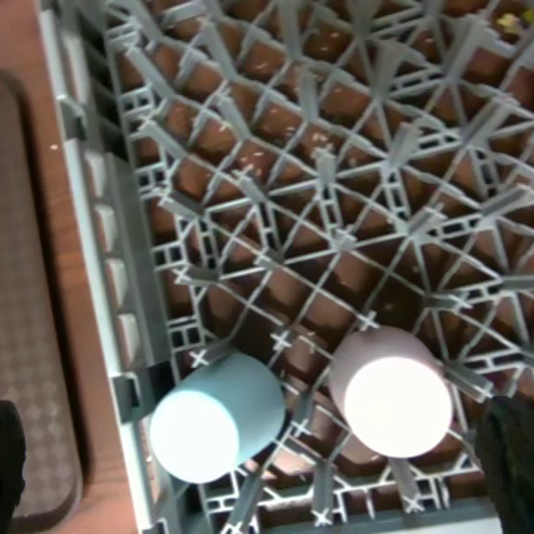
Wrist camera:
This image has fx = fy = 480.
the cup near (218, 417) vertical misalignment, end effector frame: Down 13 cm.
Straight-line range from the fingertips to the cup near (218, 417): 19 cm.
